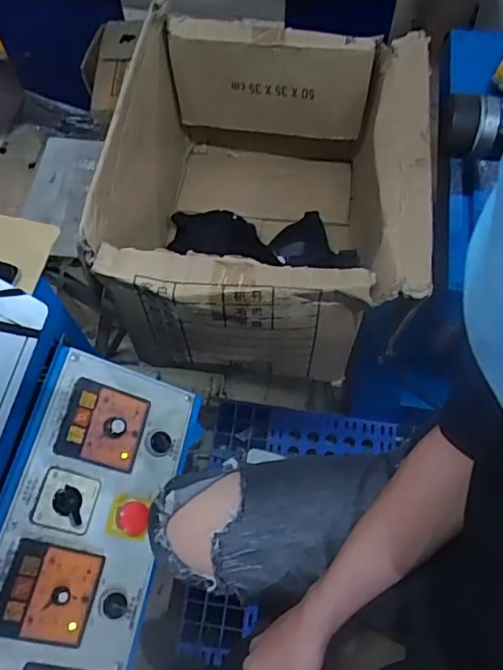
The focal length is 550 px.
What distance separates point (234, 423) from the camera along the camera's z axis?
139.1 centimetres

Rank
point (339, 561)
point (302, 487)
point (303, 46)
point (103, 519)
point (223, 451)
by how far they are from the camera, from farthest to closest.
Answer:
point (223, 451) → point (303, 46) → point (103, 519) → point (302, 487) → point (339, 561)

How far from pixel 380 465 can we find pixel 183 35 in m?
0.755

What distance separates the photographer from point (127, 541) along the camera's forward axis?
651 millimetres

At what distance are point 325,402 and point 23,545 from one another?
1.015 meters

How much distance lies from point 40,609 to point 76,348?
0.963 feet

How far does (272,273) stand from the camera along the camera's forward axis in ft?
2.241

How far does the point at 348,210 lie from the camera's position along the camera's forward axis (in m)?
1.066

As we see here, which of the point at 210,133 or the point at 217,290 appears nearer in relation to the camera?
the point at 217,290

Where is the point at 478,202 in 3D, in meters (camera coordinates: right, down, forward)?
(0.365, -0.213, 0.878)

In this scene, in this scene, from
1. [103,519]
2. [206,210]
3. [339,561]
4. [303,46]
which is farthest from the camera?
[206,210]

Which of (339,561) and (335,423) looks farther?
(335,423)

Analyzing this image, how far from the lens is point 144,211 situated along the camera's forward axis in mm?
1036

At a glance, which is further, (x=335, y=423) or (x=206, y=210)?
(x=335, y=423)

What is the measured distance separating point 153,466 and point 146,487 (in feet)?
0.088

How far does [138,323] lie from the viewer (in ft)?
2.576

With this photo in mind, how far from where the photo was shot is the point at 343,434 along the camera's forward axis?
1392 mm

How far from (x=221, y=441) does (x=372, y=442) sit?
15.05 inches

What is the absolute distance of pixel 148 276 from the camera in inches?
26.82

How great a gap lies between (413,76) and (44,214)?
2.482 feet

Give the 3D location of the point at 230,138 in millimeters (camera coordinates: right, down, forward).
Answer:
(-42, -390, 1087)

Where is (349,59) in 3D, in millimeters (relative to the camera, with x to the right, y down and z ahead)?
(161, -452, 899)

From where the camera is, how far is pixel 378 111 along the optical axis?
2.855 ft
